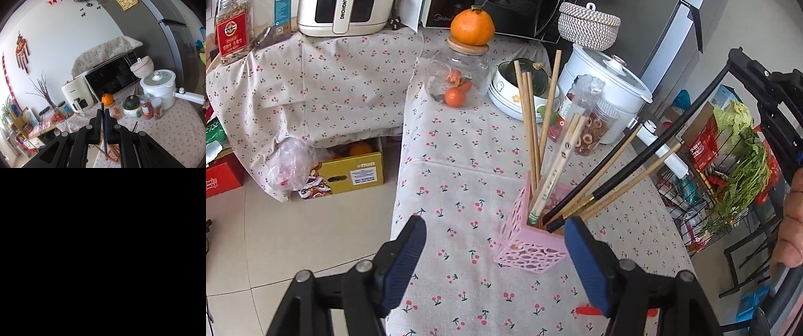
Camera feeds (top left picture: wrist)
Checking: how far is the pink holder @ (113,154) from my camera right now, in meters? The camera is 0.262 meters from the pink holder @ (113,154).
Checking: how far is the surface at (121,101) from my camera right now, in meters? The camera is 0.591 meters from the surface at (121,101).
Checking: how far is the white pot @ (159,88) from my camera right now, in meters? The camera is 0.310 meters from the white pot @ (159,88).
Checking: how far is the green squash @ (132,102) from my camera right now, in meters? The camera is 0.467 meters from the green squash @ (132,102).
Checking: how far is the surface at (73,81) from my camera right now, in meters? The camera is 0.620 meters from the surface at (73,81).
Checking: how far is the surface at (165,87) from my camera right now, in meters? The camera is 0.294 meters from the surface at (165,87).
